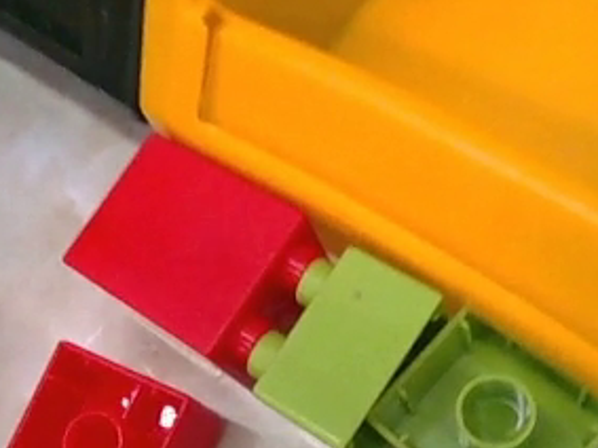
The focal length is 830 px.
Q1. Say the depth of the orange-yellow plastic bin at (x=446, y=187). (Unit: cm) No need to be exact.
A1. 14 centimeters

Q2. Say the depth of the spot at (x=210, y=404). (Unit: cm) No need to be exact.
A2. 17 centimeters

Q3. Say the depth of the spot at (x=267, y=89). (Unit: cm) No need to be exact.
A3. 15 centimeters

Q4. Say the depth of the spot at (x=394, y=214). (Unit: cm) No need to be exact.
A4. 14 centimeters

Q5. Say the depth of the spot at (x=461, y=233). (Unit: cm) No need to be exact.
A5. 14 centimeters

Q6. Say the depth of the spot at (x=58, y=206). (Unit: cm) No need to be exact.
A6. 20 centimeters

